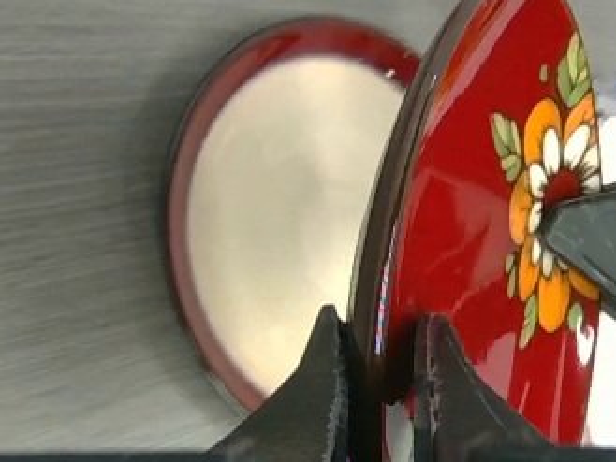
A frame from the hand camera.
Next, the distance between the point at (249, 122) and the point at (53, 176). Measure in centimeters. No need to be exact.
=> 8 cm
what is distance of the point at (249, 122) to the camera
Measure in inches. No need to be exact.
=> 13 in
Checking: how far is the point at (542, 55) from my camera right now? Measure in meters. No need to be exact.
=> 0.19 m
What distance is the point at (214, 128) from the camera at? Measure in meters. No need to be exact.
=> 0.31 m
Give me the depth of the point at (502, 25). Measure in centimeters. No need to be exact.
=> 17 cm
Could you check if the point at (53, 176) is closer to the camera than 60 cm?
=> Yes
